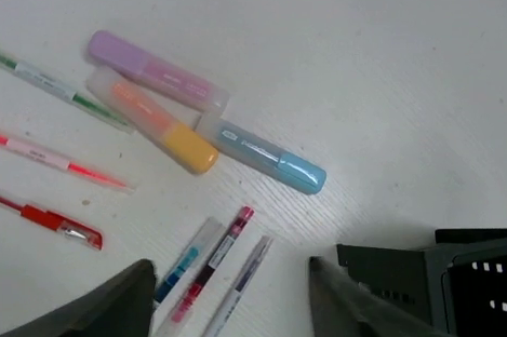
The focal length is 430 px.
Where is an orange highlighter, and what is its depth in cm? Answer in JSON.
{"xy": [158, 122], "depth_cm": 33.6}
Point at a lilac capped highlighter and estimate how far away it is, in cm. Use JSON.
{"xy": [154, 69], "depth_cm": 34.0}
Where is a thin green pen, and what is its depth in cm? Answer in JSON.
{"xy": [38, 80], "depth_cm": 32.6}
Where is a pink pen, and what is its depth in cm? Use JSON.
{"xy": [34, 150], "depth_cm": 32.2}
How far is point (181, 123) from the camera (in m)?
0.341
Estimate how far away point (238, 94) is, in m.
0.365
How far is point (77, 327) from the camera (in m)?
0.085
